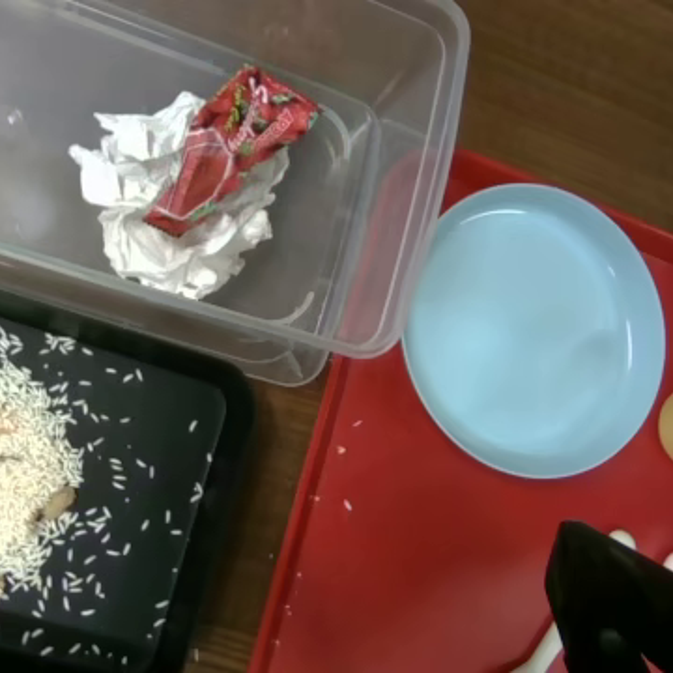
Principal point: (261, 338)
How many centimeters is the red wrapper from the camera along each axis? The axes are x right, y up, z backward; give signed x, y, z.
-0.2, 12.8, -35.2
